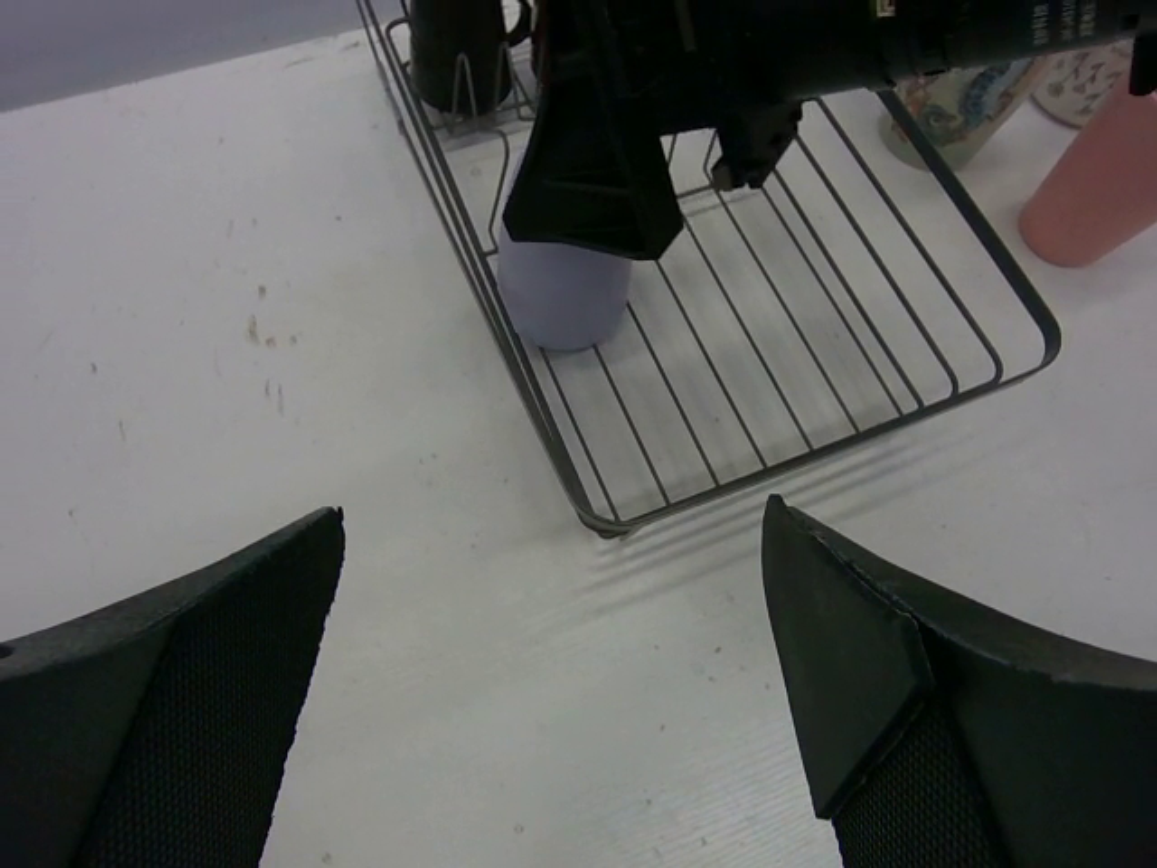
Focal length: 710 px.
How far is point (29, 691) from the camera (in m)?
0.071
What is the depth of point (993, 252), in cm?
35.7
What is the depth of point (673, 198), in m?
0.234
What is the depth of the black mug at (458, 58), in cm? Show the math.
Physical span ~ 6.2 cm
Endpoints: (411, 58), (508, 58)
Apparent span = 508 - 411 = 97 px
Depth = focal length * physical span / apparent span = 710 * 6.2 / 97 = 45.4 cm
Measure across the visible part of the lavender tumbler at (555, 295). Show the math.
Physical span ~ 7.4 cm
Endpoints: (497, 279), (623, 315)
Apparent span = sqrt((623 - 497)**2 + (315 - 279)**2) = 131 px
